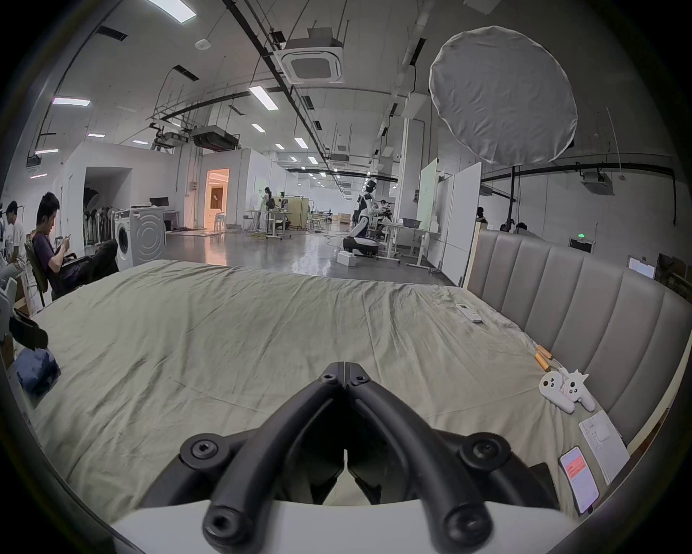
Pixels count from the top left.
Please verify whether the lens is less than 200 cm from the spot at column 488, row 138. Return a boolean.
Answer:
true
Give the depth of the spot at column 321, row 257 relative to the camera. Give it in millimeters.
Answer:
Close to 3759 mm.
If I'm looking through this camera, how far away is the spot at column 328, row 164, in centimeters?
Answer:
It's about 687.6 cm away.
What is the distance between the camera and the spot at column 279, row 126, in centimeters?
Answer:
Its depth is about 579.7 cm.
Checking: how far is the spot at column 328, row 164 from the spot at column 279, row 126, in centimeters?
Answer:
Close to 233.8 cm.
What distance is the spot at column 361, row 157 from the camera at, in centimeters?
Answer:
The camera is 695.7 cm from the spot at column 361, row 157.
